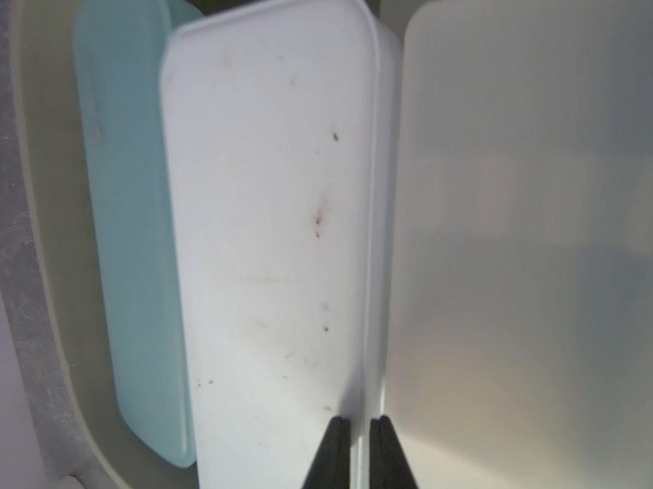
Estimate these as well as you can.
Query: Figure out whether the blue case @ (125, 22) lies left or right of the hand.
A: left B: right
Result: A
Query: From the gripper's perspective, how far above or below its aim is the blue case?
A: down 0.110 m B: up 0.110 m
Result: B
Query: What advance is still needed to bring the fingertips level with the blue case?
A: 0.048 m B: 0.074 m
Result: B
